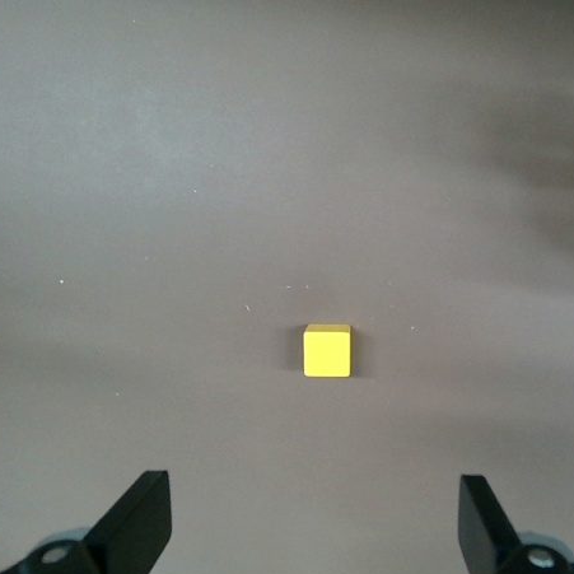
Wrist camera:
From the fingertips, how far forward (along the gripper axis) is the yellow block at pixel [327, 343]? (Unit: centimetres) 36.2
